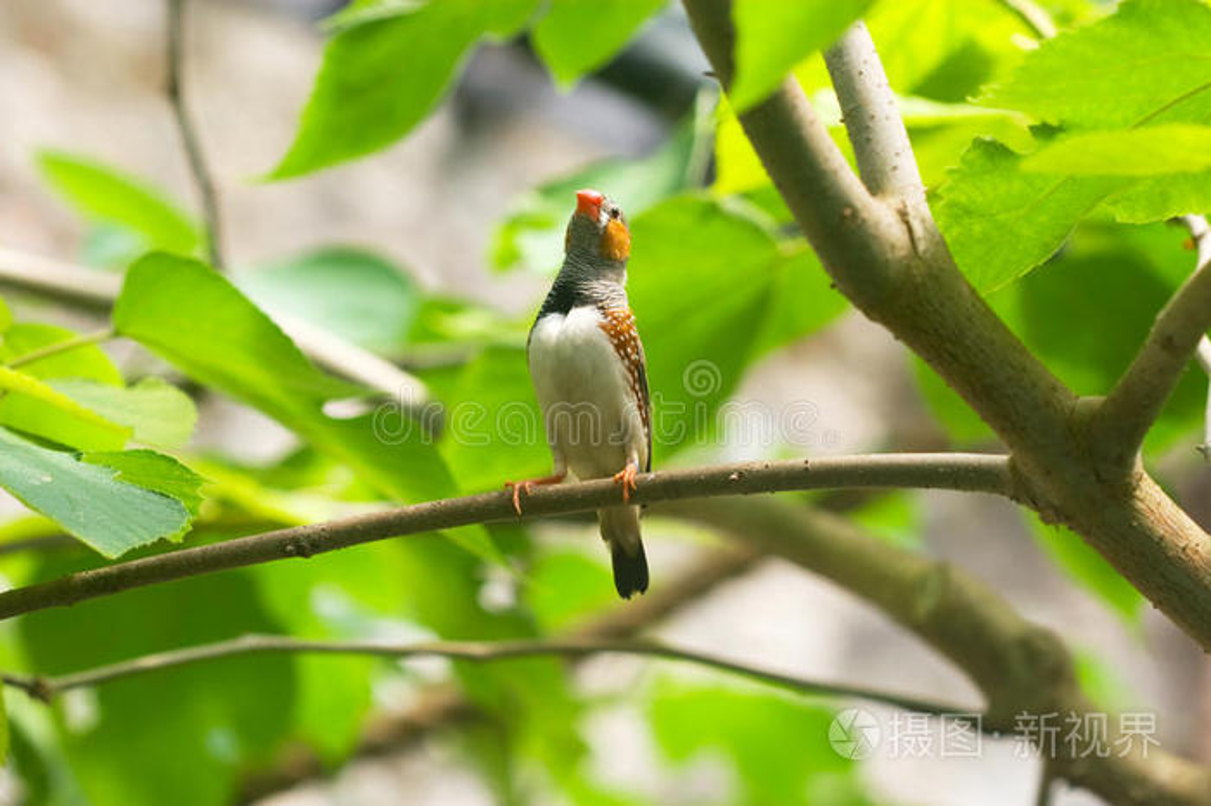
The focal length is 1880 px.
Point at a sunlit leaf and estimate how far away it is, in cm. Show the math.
Pixel: (275, 376)
Edge pixels: (127, 275), (493, 552)
Apparent size = √((493 - 127)² + (552 - 275)²) = 459 px
Real size ≈ 10.2 cm
Depth = focal length · real size / apparent size = 1880 · 10.2 / 459 = 41.8 cm
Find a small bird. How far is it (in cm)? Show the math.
Pixel: (594, 377)
Edge pixels: (580, 191), (621, 595)
Apparent size = √((621 - 580)² + (595 - 191)²) = 406 px
Real size ≈ 10.8 cm
Depth = focal length · real size / apparent size = 1880 · 10.8 / 406 = 50.0 cm
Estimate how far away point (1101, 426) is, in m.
0.355
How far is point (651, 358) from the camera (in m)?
0.497
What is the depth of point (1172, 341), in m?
0.340
